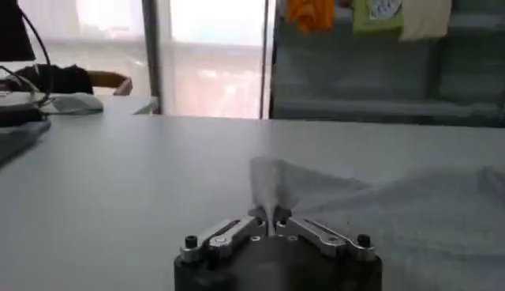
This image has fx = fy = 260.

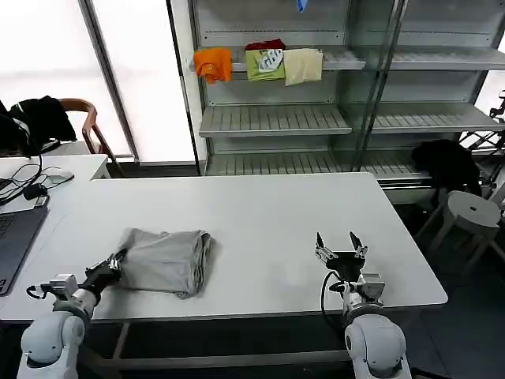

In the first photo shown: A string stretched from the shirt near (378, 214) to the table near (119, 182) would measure 30.2 cm.
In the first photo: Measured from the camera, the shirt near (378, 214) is 27.0 cm away.
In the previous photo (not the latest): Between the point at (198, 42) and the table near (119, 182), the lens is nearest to the table near (119, 182).
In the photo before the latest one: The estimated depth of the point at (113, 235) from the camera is 23.3 cm.
